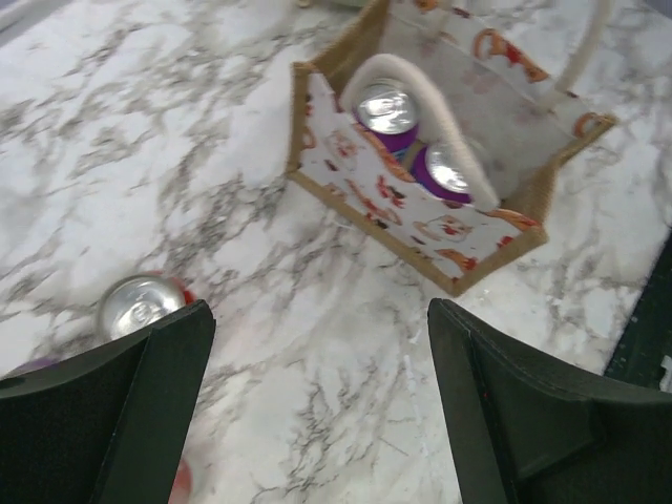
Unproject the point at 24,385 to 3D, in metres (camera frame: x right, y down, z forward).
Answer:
(-0.058, 0.024, 0.075)

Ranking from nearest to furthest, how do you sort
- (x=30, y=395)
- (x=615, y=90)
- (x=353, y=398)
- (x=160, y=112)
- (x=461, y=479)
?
(x=30, y=395)
(x=461, y=479)
(x=353, y=398)
(x=160, y=112)
(x=615, y=90)

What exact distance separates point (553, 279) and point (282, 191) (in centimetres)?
29.4

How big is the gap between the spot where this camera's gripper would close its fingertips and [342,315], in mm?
246

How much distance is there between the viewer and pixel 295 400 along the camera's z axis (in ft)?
1.20

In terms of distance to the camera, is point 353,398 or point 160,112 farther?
point 160,112

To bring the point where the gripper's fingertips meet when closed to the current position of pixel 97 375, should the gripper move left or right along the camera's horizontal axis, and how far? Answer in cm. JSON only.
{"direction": "left", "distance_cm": 4.1}

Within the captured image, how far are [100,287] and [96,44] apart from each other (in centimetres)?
27.8

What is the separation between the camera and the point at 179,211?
40.5 centimetres

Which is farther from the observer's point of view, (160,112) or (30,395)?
(160,112)

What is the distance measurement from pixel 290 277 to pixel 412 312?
0.402 ft

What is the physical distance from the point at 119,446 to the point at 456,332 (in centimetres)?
8.7

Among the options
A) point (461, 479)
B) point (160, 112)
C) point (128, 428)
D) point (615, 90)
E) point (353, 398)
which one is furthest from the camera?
point (615, 90)

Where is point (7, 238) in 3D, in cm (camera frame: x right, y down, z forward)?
(-31.2, -1.8, 38.2)

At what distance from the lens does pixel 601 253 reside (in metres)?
0.44

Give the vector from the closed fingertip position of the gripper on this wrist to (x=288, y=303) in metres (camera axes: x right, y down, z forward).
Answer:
(-0.042, 0.025, 0.241)

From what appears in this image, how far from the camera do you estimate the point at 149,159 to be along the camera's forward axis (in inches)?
16.47

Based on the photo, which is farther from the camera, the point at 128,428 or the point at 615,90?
the point at 615,90

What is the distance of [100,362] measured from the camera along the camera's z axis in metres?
0.09

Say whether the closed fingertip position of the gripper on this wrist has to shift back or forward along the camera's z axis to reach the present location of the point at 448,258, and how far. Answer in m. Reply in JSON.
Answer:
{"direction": "forward", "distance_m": 0.196}

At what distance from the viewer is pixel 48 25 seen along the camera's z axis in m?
0.45

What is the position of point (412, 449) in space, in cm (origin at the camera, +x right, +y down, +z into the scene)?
(6.4, 17.1, 36.4)

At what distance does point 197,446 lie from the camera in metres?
0.35

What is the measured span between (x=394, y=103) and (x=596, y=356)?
0.32 meters

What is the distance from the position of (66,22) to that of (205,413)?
0.45 m

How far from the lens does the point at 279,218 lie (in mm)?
414

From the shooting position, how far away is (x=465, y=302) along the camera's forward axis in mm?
407
